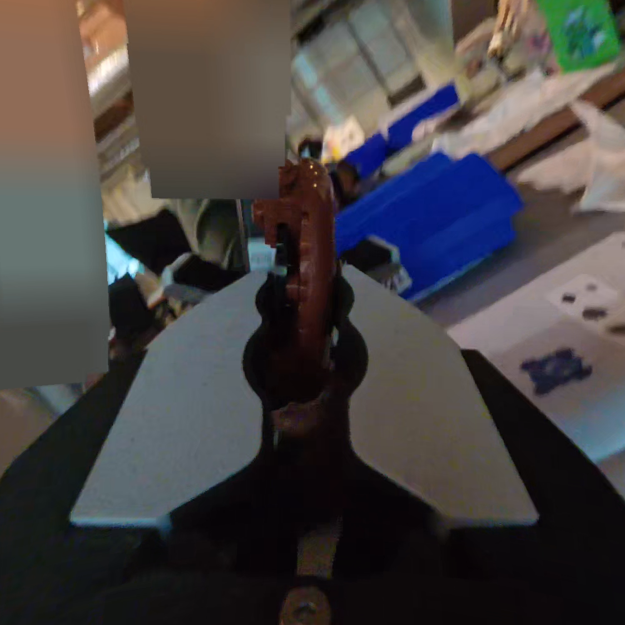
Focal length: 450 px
the spot at (x=97, y=539) compared to the spot at (x=540, y=248), nearer - The spot at (x=97, y=539)
distance from camera to the spot at (x=560, y=85) - 73.0 cm
camera depth of the spot at (x=138, y=223) - 127.3 cm
3D distance between the spot at (x=98, y=530) and the spot at (x=211, y=404) - 2.6 cm
the spot at (x=98, y=530) depth estimate - 6.2 cm
the spot at (x=535, y=33) range from camera - 81.5 cm
the spot at (x=211, y=404) distance to camera - 8.1 cm
